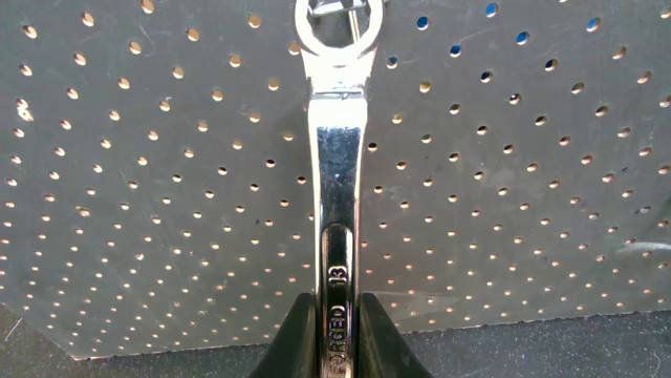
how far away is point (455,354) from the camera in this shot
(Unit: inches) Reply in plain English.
Approximately 9.9 in.
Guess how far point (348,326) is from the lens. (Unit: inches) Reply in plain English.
Roughly 3.1 in.
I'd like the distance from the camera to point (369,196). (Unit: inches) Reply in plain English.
7.3 in.
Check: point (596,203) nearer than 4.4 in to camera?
no
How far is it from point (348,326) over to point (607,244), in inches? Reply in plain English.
About 8.1 in.
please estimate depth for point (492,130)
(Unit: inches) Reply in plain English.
Its depth is about 6.3 in.
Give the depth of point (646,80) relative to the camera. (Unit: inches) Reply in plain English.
About 5.6 in from the camera.
